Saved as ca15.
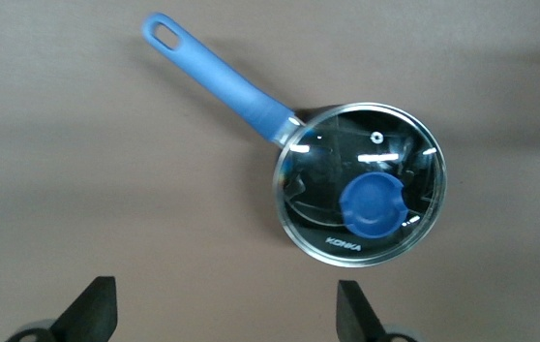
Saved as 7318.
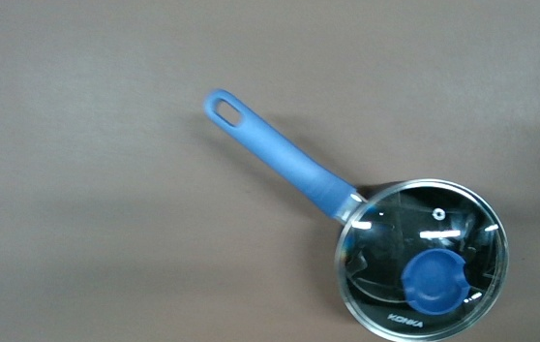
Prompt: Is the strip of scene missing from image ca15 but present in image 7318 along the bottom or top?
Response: top

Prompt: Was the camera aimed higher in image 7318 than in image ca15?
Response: yes

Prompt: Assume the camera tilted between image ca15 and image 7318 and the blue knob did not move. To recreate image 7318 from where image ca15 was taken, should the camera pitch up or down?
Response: up

